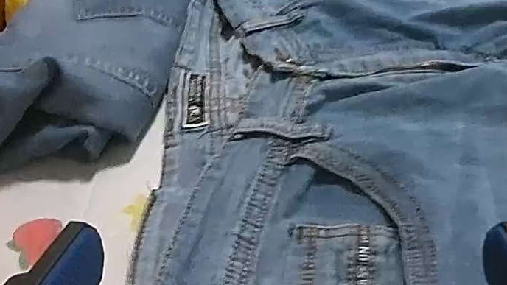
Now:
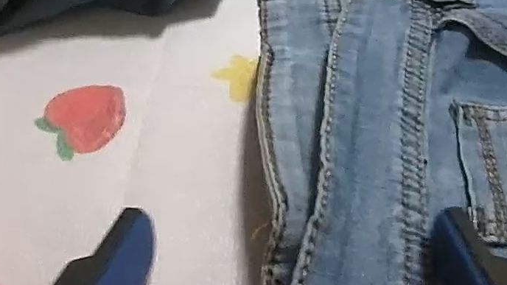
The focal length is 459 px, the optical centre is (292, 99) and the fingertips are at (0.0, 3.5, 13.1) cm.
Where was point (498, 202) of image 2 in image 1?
out of view
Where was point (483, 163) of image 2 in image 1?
[300, 273]
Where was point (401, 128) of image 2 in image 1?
[233, 248]
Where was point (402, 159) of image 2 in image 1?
[227, 270]
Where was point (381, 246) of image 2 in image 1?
out of view
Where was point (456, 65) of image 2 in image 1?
[300, 193]
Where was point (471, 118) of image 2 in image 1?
[303, 237]
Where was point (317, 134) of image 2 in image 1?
[162, 257]
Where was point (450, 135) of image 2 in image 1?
[282, 252]
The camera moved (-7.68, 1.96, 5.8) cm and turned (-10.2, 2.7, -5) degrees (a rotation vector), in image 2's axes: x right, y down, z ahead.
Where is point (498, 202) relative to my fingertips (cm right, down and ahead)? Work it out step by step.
In image 1: out of view, so can't triangulate
Depth by eye ≈ 13.6 cm
Right of the camera ≈ 6.7 cm
Down from the camera ≈ 3.4 cm
From the fingertips = (right, down, depth) − fingertips = (6.7, 3.4, 13.6) − (0.0, 3.5, 13.1) = (6.7, -0.1, 0.5) cm
Between the fingers? no
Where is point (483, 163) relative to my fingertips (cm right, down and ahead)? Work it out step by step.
In image 1: (300, 273)
Lens distortion: noticeable, but triangulation still works here
Corrected for the turn = (300, 273) rotated by (10.2, -2.7, 5) degrees = (267, 184)
Shift in x = 267 − 483 = -216 px
Pixels from centre = 267 − 292 = -25 px
Depth = (focal length × move right − pixels from centre × move ahead) / shift = (459 × (-7.68) − (-25) × 5.8) / (-216) = (-3525.12 − (-145)) / (-216) = -3380.12 / (-216) = 15.6 cm
Right of the camera ≈ 6.9 cm
Down from the camera ≈ 2.3 cm
From the fingertips = (right, down, depth) − fingertips = (6.9, 2.3, 15.6) − (0.0, 3.5, 13.1) = (6.9, -1.2, 2.5) cm
Between the fingers? no
